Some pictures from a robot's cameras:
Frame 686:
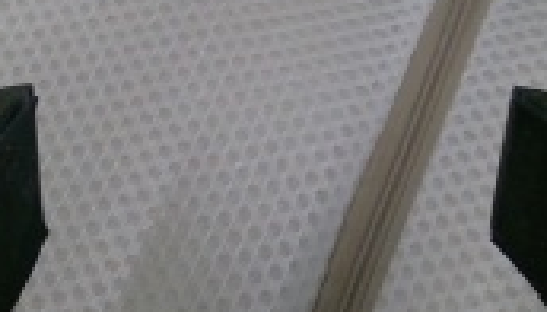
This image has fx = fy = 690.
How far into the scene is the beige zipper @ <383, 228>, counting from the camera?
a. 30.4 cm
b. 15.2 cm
b
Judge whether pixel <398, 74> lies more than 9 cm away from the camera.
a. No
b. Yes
b
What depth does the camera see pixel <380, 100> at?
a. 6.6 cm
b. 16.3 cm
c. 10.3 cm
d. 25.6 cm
b
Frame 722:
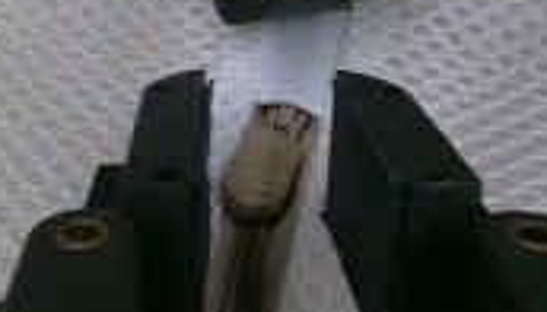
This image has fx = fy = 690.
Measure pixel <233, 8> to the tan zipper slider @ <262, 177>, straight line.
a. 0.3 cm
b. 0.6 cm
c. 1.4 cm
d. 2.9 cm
d
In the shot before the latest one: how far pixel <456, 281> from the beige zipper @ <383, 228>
1.9 cm
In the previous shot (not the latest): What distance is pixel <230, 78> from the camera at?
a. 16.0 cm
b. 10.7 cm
a
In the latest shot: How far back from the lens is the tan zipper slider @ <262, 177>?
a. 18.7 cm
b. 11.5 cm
b
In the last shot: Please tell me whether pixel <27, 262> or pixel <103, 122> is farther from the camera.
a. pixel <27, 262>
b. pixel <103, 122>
b
